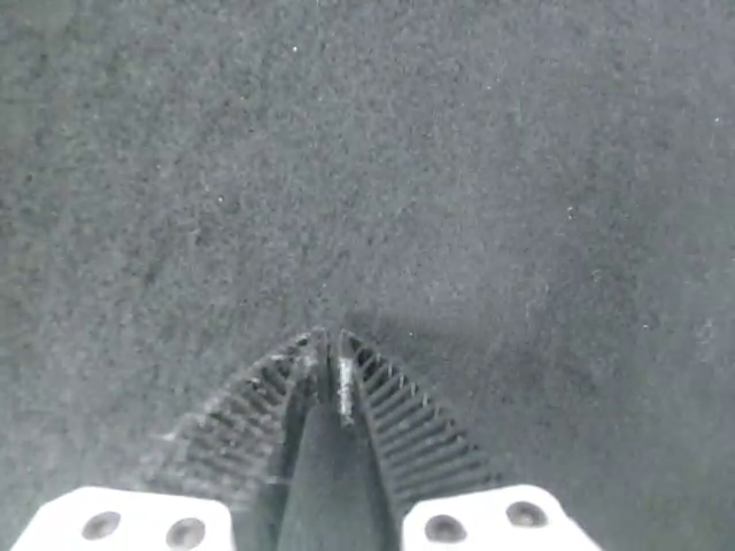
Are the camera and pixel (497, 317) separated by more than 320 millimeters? no
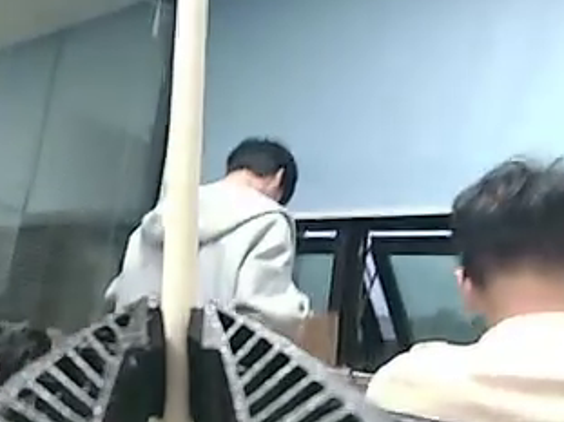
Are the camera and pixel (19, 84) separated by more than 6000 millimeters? no
